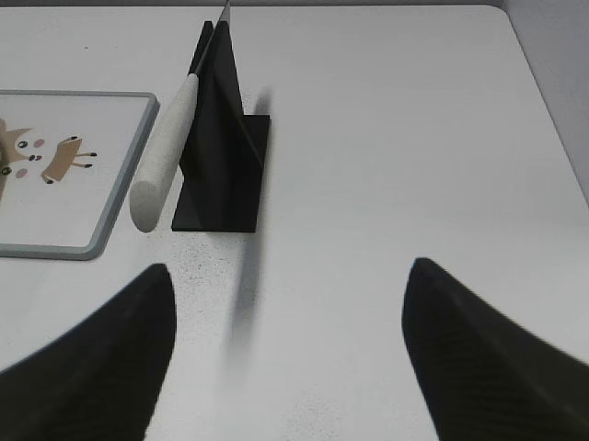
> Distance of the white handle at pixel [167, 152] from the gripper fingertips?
18.2 cm
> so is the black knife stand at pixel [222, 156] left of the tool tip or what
yes
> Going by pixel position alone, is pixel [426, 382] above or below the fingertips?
below
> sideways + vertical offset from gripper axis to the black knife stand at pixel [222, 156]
left: 5.7 cm / down: 5.4 cm
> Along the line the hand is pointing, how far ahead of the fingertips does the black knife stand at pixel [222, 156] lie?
28.3 cm
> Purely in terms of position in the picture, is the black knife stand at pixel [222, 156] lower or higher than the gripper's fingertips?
higher
